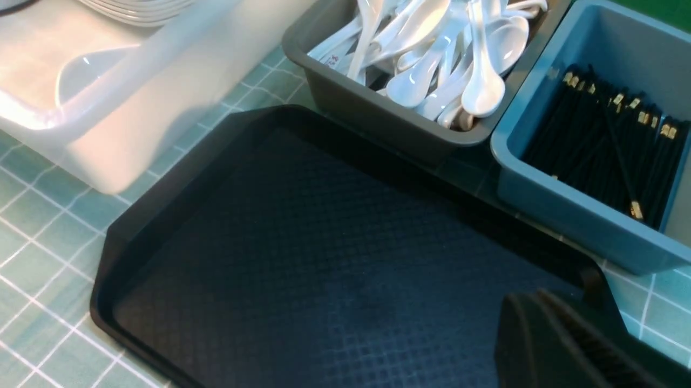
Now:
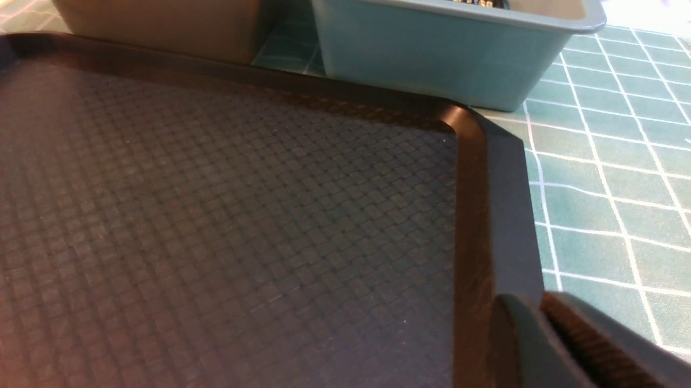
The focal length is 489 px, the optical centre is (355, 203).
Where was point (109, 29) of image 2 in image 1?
[344, 115]
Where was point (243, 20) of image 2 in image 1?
[445, 150]
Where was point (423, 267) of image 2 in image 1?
out of view
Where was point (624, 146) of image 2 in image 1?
out of view
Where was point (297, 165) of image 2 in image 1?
[453, 288]
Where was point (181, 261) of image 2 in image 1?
[365, 352]
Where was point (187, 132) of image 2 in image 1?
[383, 234]
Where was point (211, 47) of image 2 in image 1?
[415, 152]
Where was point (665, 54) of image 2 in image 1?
out of view
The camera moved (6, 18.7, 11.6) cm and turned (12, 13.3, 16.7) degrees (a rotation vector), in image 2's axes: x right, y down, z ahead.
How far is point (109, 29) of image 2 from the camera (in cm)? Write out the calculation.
Same point in image 1: (344, 115)
Lens distortion: small
Without the rotation = (344, 115) rotated by (-12, -13.3, -16.7) degrees = (219, 240)
Parallax in y = 240 − 29 = 211 px
Pixels from centre = 240 − 203 = 37 px
Depth = (focal length × move down − pixels from centre × move ahead) ÷ parallax = (489 × 18.7 − 37 × 11.6) ÷ 211 = (9144.3 − 429.2) ÷ 211 = 8715.1 ÷ 211 = 41.3 cm
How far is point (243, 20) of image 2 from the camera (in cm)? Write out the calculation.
Same point in image 1: (445, 150)
Lens distortion: small
Without the rotation = (445, 150) rotated by (-12, -13.3, -16.7) degrees = (328, 245)
Parallax in y = 245 − 20 = 225 px
Pixels from centre = 245 − 203 = 42 px
Depth = (focal length × move down − pixels from centre × move ahead) ÷ parallax = (489 × 18.7 − 42 × 11.6) ÷ 225 = (9144.3 − 487.2) ÷ 225 = 8657.1 ÷ 225 = 38.5 cm
